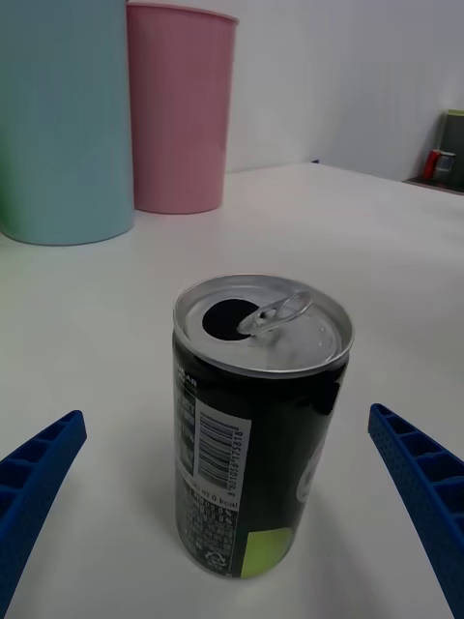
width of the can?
4.7 cm

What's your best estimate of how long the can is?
11.2 cm

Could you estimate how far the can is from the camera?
9.7 cm

